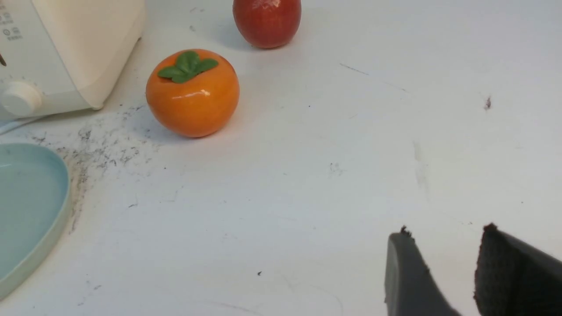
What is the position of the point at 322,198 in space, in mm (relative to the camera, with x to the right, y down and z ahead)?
(25, 24, 293)

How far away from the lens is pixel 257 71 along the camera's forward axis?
1.450 ft

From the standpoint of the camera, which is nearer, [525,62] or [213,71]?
[213,71]

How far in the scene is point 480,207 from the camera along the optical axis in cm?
26.8

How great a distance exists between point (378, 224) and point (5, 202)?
299 millimetres

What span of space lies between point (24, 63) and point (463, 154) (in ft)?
1.24

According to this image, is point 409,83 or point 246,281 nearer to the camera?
point 246,281

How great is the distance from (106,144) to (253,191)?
6.51 inches

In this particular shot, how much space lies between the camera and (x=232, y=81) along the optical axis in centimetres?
34.6

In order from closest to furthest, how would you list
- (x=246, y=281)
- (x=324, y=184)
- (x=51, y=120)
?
1. (x=246, y=281)
2. (x=324, y=184)
3. (x=51, y=120)

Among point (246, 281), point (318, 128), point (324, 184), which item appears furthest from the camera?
point (318, 128)

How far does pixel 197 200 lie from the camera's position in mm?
307

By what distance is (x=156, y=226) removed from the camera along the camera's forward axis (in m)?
0.29

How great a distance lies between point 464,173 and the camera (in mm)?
293

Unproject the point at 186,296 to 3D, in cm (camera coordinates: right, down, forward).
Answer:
(-6.4, 8.1, 24.8)

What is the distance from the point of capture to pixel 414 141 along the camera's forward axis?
0.33 m

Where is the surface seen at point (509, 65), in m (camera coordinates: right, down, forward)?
(0.212, -0.096, 0.386)

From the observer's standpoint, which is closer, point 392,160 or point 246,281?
point 246,281

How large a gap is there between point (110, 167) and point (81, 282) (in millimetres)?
115

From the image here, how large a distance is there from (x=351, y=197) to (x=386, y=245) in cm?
4.7

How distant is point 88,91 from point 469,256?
1.155 ft

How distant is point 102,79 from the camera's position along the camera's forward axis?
0.40 m

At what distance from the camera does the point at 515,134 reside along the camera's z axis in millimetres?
316
